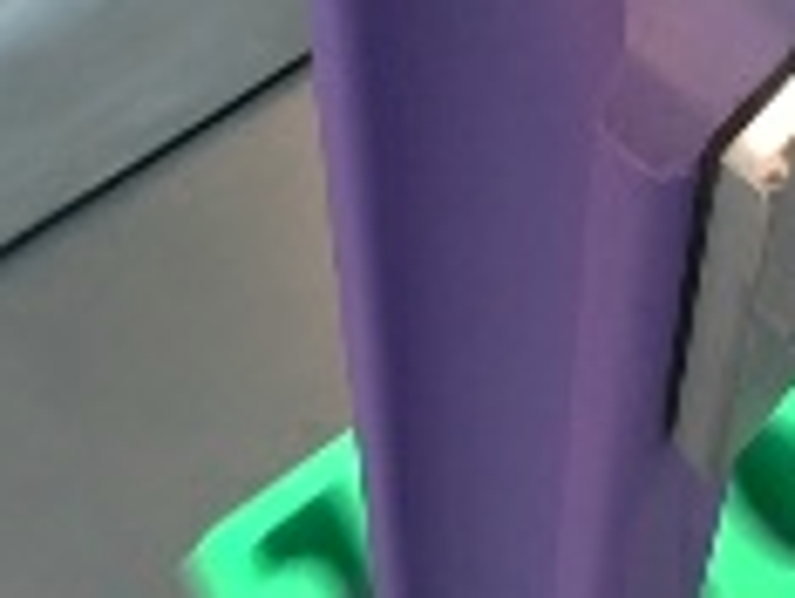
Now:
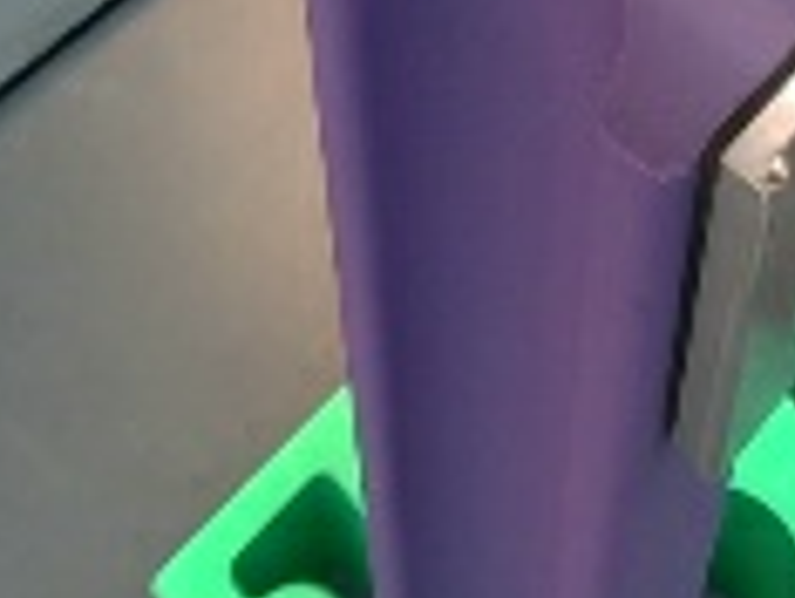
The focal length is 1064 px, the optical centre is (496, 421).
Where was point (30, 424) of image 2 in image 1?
[129, 424]
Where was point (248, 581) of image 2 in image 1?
[261, 564]
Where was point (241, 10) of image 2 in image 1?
hidden
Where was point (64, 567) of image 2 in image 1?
[139, 537]
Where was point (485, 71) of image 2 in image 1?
moved
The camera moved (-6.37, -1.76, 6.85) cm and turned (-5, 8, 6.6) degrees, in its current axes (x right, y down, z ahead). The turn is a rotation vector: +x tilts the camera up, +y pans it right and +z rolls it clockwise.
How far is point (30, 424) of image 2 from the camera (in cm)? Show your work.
Match in image 1: (129, 424)
Lens distortion: small
With the camera's turn undone = (129, 424) rotated by (5, -8, -6.6) degrees = (-50, 382)
Disparity in x = -50 − 30 = -80 px
Pixels from centre = -50 − 496 = -546 px
Depth = (focal length × move right − pixels from centre × move ahead) ÷ disparity = (1064 × (-6.37) − (-546) × 6.85) ÷ (-80) = (-6777.68 − (-3740.1)) ÷ (-80) = -3037.58 ÷ (-80) = 38.0 cm
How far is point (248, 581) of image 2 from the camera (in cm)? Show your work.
Match in image 1: (261, 564)
Lens distortion: small, but non-square pixels can throw off triangulation
Depth ≈ 32.1 cm
